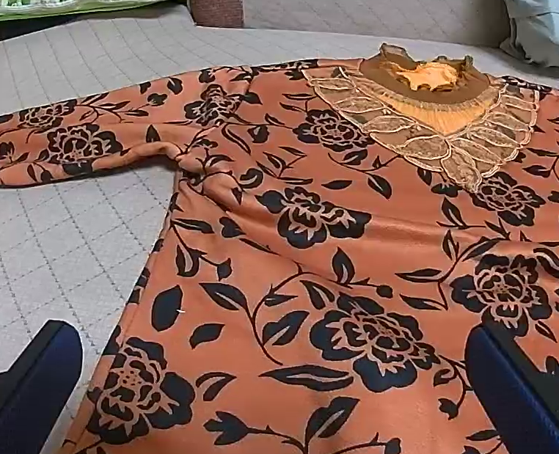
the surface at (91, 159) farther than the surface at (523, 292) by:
9.7 cm
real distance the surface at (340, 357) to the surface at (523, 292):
14.5 cm
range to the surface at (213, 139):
39.2 cm
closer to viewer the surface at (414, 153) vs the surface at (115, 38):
The surface at (414, 153)
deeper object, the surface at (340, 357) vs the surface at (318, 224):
The surface at (318, 224)
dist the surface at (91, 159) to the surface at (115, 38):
35.4 cm
